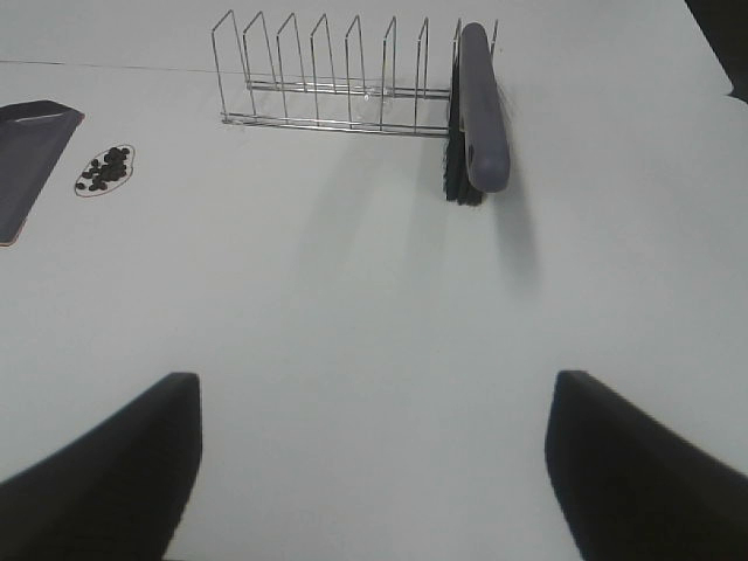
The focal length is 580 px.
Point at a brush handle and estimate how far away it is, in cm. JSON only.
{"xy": [486, 146], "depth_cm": 39.2}
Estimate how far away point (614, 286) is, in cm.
48.4
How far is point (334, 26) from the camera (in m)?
0.84
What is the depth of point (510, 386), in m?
0.42
